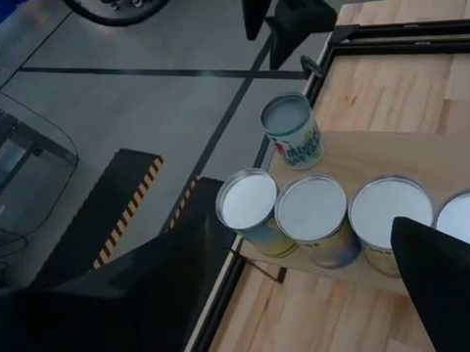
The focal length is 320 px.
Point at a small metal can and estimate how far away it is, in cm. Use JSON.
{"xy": [287, 118], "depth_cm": 36.9}
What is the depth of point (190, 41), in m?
2.870
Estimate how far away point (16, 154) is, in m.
2.387
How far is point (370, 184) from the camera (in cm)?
27.5
